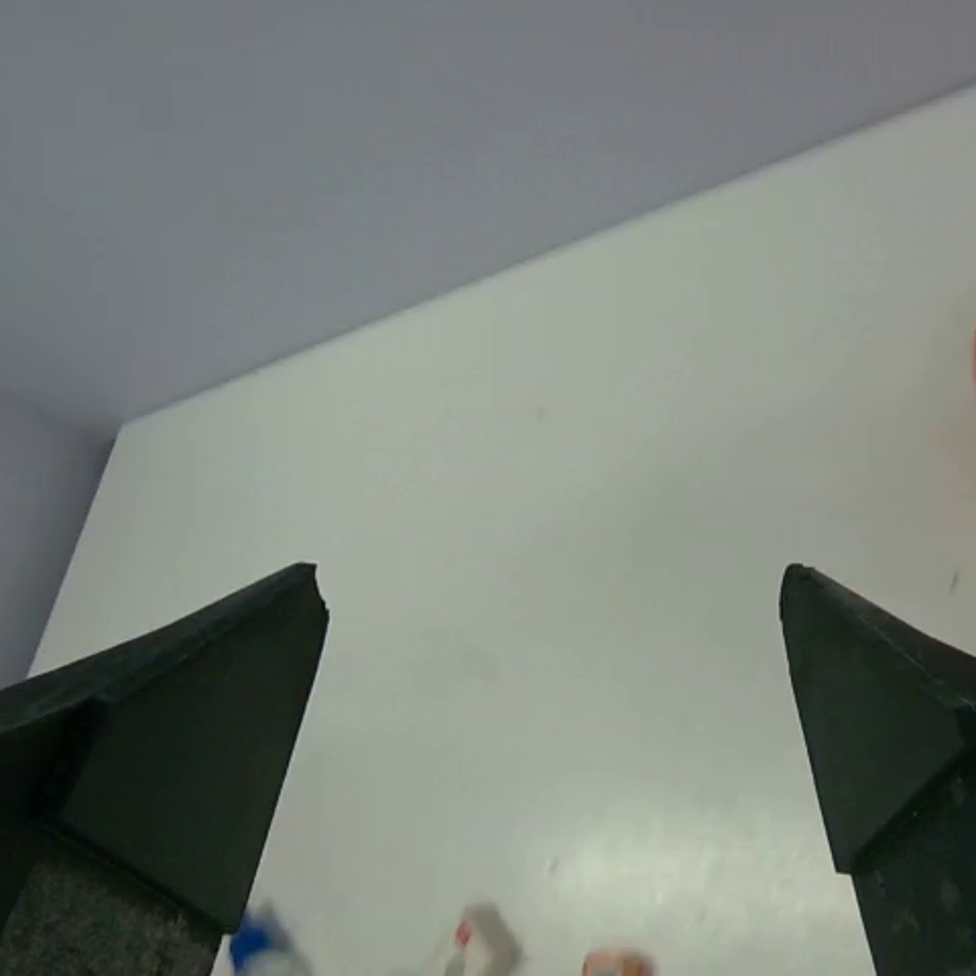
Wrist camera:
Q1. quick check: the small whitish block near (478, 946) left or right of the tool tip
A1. left

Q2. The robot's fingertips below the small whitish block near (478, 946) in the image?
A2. no

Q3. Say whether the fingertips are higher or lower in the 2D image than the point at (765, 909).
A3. higher

